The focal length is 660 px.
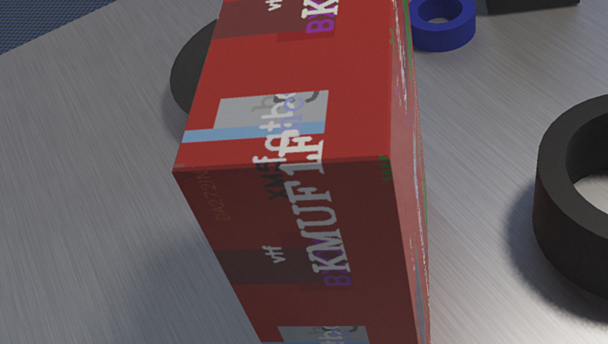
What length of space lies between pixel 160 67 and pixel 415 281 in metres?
0.36

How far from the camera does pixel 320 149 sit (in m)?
0.16

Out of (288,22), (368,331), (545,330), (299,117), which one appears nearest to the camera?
(299,117)

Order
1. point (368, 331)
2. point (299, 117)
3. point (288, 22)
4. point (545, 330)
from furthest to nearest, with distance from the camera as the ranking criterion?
1. point (545, 330)
2. point (368, 331)
3. point (288, 22)
4. point (299, 117)

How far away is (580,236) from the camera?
30.9 centimetres

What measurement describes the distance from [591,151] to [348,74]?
0.23 m

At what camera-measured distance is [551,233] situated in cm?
33.2

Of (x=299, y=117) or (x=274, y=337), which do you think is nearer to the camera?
(x=299, y=117)

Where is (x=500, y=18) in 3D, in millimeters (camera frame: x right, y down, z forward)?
(144, -113, 486)

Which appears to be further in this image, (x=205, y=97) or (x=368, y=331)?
(x=368, y=331)

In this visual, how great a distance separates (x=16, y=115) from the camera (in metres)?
0.53

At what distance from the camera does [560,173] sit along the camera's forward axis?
0.33 m

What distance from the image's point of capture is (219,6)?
1.872 ft

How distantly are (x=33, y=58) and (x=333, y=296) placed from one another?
46.1 cm

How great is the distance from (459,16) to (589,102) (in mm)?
143

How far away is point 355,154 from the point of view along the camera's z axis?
16.1 cm

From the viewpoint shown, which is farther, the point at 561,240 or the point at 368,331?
the point at 561,240

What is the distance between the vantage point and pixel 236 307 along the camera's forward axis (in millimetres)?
368

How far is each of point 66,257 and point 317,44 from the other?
28.7 centimetres

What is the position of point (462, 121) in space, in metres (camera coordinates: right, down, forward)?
(0.102, -0.032, 0.426)

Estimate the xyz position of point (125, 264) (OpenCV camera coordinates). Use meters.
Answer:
(-0.109, 0.056, 0.404)

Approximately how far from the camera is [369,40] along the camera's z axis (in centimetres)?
18.8

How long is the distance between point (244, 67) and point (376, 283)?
7.6cm
